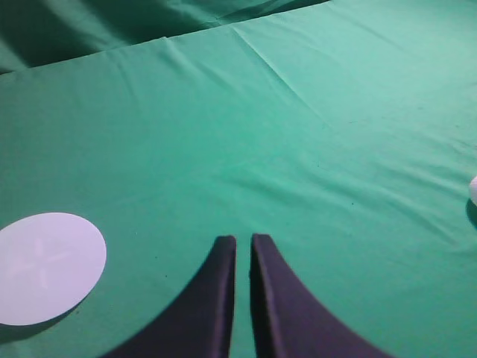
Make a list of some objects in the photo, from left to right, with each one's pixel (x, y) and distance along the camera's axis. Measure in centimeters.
white round object: [49, 262]; 34.8 cm
white round object: [473, 184]; 38.8 cm

